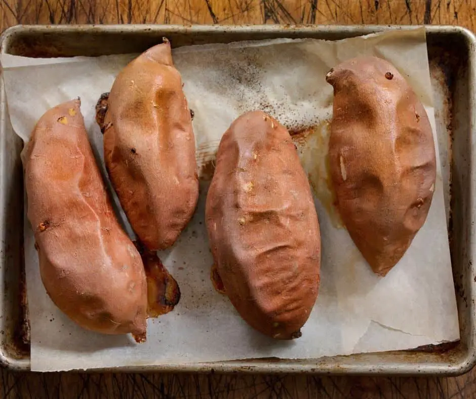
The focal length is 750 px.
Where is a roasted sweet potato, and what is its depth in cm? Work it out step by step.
Position in the image: (81, 229)
Edges: (45, 113), (114, 332)
Size in pixels = √((114 - 45)² + (332 - 113)²) = 230 px
True size ≈ 15.4 cm
Distance = focal length × true size / size in pixels = 750 × 15.4 / 230 = 50.2 cm
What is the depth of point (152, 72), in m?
0.515
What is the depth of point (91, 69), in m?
0.547
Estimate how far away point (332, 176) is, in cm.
53.0
